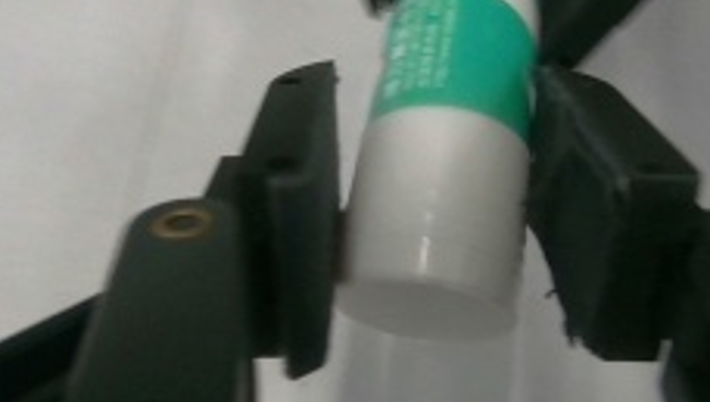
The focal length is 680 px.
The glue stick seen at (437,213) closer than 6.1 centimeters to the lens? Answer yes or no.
No
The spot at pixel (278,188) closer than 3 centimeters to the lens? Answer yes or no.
No
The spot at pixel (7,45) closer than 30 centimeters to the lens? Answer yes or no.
Yes
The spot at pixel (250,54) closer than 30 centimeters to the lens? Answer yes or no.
Yes
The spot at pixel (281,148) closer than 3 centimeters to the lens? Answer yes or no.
No
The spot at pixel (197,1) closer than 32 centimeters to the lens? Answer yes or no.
Yes
